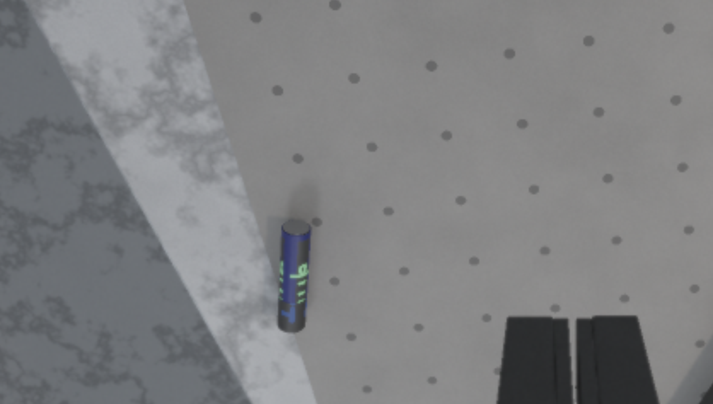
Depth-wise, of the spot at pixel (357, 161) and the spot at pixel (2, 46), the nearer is the spot at pixel (357, 161).
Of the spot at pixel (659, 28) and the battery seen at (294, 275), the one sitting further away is the battery seen at (294, 275).
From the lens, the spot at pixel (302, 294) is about 38 centimeters away.
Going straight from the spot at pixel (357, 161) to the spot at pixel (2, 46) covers 111 centimeters.
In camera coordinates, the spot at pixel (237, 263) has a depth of 39 centimeters.
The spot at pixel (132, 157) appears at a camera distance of 37 centimeters.
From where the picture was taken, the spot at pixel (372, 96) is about 35 centimeters away.
